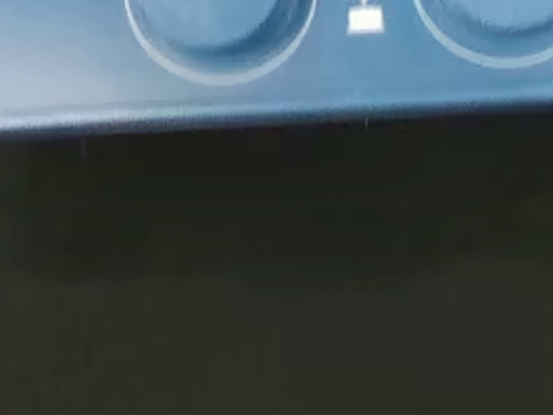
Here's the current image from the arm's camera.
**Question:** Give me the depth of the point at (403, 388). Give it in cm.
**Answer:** Roughly 29.3 cm

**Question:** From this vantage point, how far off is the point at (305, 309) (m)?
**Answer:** Roughly 0.300 m

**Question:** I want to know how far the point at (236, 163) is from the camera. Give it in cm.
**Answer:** Roughly 31.1 cm

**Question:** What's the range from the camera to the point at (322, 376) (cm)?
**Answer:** Roughly 29.6 cm

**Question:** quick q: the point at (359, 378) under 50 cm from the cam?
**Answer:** Yes

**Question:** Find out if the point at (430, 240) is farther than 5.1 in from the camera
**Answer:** Yes

